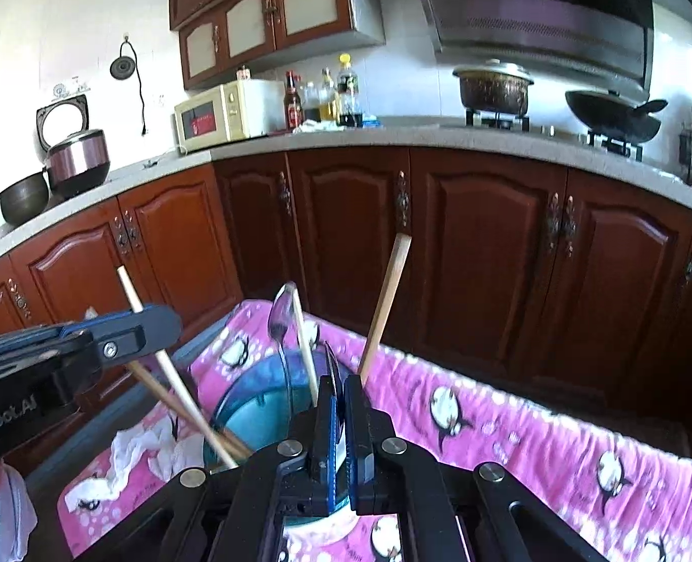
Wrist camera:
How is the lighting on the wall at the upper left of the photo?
It is very bright, with the white wall looking washed out.
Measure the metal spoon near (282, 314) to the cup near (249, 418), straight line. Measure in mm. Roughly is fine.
89
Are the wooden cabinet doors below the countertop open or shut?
Shut
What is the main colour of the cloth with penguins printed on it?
Pink
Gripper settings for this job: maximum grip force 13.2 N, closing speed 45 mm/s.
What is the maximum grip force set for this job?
13.2 N
